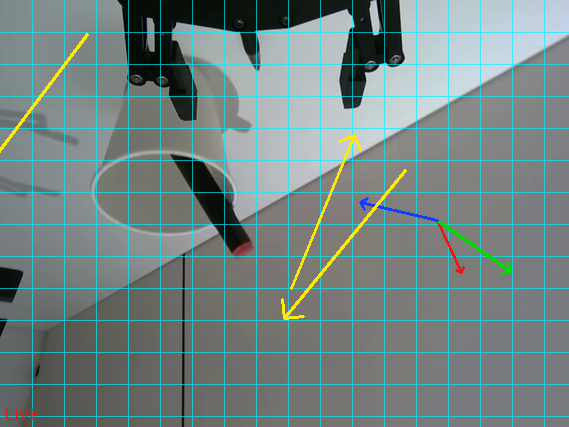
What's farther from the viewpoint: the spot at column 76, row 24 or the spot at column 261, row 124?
spot at column 261, row 124
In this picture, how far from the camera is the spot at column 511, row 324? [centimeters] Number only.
24.1
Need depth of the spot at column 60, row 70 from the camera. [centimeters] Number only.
27.0
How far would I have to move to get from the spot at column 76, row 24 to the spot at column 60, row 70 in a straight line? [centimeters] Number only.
4.3
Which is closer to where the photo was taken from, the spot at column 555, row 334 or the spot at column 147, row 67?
spot at column 147, row 67
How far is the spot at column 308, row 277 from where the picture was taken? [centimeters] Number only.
36.1
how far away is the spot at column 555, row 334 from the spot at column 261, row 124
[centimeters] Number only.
28.1
